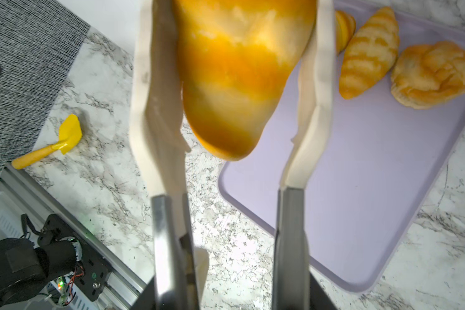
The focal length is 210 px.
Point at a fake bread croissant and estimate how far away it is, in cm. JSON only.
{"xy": [436, 73], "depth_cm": 27.2}
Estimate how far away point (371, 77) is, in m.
0.302
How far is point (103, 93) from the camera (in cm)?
48.6
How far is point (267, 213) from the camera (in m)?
0.345
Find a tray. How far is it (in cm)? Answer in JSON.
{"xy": [390, 145], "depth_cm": 30.8}
